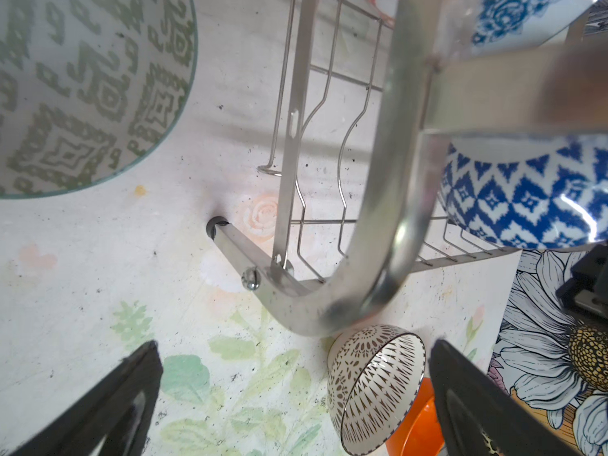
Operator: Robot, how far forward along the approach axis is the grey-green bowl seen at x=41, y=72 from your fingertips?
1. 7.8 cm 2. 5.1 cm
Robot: 1.
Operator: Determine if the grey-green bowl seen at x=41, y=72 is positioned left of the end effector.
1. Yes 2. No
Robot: 1.
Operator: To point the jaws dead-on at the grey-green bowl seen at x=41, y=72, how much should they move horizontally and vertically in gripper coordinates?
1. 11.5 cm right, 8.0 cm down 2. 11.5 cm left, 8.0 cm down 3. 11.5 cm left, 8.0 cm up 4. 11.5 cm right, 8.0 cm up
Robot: 3.
